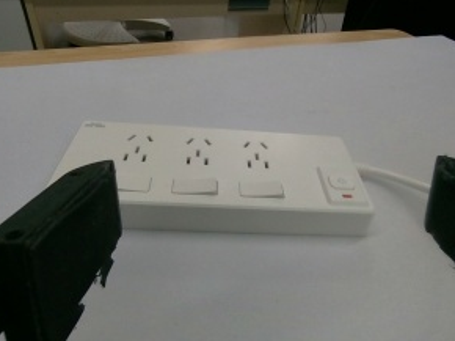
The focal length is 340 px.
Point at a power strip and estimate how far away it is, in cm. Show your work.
Position in the image: (218, 179)
Edge pixels: (56, 171), (364, 191)
Size in pixels = √((364 - 56)² + (191 - 171)²) = 309 px
True size ≈ 21.2 cm
Distance = focal length × true size / size in pixels = 340 × 21.2 / 309 = 23.3 cm
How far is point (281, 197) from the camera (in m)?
0.23
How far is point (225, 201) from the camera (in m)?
0.22
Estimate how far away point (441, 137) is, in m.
0.36
